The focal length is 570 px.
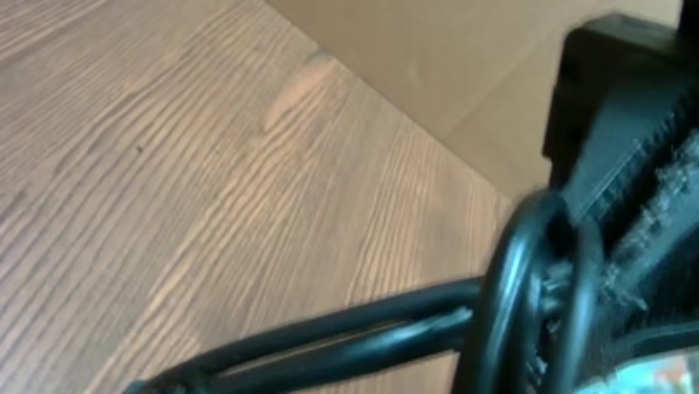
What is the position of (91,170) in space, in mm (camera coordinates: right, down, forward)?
(-215, -21, 509)

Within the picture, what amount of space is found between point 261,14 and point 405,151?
0.278m

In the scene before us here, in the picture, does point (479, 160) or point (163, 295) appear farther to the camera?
point (479, 160)

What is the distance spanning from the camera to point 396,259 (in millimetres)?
676

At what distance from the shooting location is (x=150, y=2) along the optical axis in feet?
2.281

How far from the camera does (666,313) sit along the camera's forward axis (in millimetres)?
122

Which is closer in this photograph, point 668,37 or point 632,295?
point 632,295

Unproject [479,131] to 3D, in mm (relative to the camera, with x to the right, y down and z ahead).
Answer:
(208, -105, 886)

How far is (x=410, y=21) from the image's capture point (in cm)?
81.5

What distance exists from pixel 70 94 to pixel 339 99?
361 mm

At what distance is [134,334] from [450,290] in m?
0.405

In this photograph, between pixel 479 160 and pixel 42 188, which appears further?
pixel 479 160

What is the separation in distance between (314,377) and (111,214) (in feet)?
1.475

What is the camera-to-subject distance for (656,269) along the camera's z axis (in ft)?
0.320

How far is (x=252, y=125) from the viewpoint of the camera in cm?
66.8

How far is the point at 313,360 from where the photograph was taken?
8.7 cm

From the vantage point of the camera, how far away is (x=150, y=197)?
0.527 meters

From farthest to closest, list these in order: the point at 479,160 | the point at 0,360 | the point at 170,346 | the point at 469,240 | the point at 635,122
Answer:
the point at 479,160 > the point at 469,240 > the point at 170,346 > the point at 0,360 > the point at 635,122

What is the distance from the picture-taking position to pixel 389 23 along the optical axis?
825 mm

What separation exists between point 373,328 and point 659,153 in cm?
7.8

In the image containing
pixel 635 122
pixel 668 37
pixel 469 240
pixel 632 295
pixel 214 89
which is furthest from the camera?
pixel 469 240

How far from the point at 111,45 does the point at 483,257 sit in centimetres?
52.4

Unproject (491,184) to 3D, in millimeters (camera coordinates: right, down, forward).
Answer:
(242, -21, 937)
